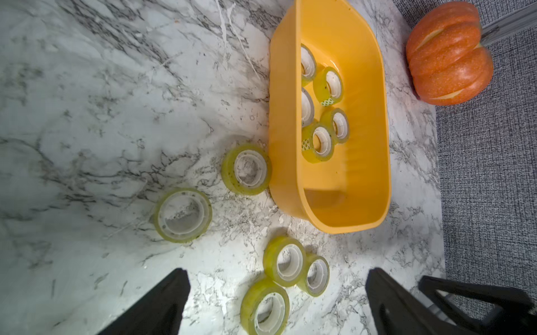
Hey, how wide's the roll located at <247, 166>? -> Best guess: 4.9 cm.
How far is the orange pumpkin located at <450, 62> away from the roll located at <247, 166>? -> Around 49.7 cm.
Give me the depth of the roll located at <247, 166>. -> Looks like 18.3 cm.
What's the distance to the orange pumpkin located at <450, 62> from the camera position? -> It's 39.5 cm away.
